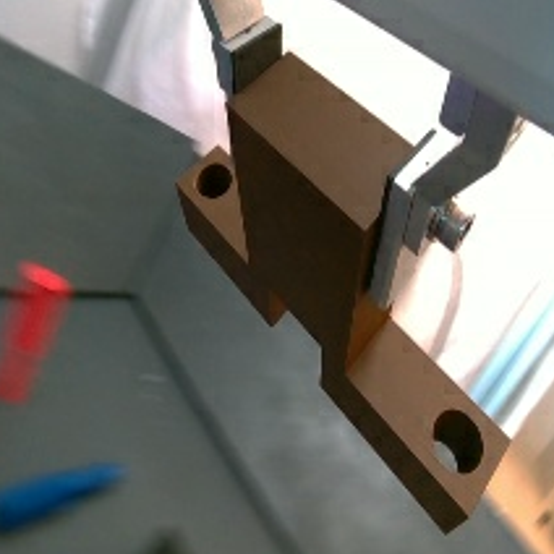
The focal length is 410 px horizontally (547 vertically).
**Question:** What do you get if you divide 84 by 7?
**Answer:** 84 divided by 7 is 12.

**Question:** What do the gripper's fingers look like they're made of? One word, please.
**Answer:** Metal

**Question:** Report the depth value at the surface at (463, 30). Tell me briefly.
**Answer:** Around 6.6 centimeters.

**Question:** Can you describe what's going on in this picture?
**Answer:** A gripper holds a brown block with a hole in each of its two end tabs, above a grey surface with blurry red and blue objects on it.

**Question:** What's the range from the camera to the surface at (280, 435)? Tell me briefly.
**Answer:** 50.2 centimeters from the camera.

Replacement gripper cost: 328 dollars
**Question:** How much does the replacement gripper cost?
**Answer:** The replacement gripper costs 328 dollars.

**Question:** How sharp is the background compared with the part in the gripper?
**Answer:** Much blurrier

